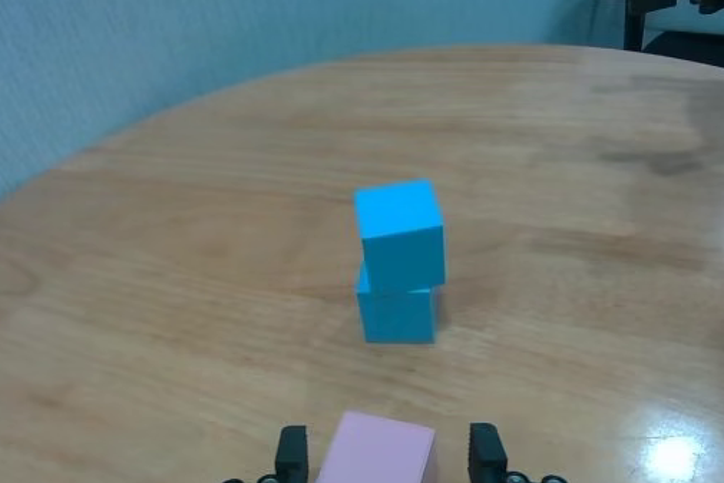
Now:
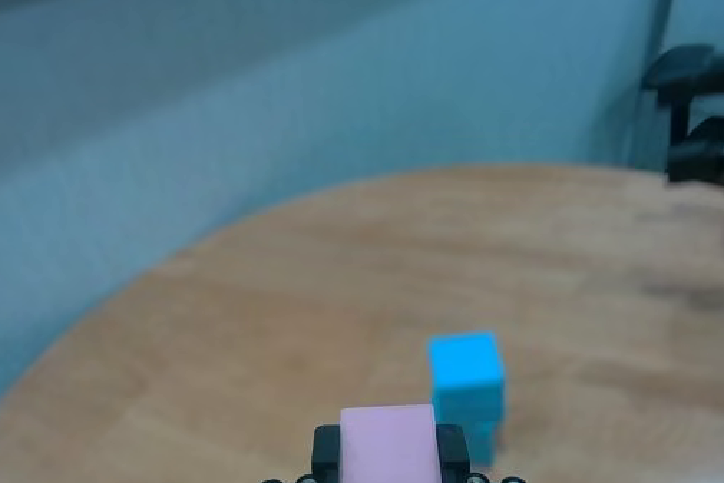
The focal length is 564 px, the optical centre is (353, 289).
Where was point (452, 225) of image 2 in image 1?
[393, 107]
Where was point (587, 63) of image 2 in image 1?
out of view
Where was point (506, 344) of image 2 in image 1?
[451, 218]
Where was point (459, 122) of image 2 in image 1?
[406, 21]
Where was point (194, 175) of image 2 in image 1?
[99, 57]
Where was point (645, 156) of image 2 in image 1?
hidden
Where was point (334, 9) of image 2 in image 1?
out of view
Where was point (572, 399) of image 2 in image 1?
[523, 268]
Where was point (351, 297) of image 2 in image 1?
[280, 181]
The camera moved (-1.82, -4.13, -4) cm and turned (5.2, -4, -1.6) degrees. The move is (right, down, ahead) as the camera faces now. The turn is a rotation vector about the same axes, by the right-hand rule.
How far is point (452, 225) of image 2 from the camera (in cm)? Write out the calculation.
Match in image 1: (393, 107)
Lens distortion: small
Corrected for the turn = (393, 107) rotated by (-5.2, 4, 1.6) degrees = (436, 163)
Parallax in y = 163 − 225 = -62 px
Pixels from centre = 163 − 289 = -126 px
Depth = (focal length × move down − pixels from centre × move ahead) ÷ parallax = (564 × (-4.13) − (-126) × (-4)) ÷ (-62) = (-2329.32 − 504) ÷ (-62) = -2833.32 ÷ (-62) = 45.7 cm
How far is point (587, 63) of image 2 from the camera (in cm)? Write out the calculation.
Match in image 1: out of view, so can't triangulate
Depth by eye ≈ 100.5 cm
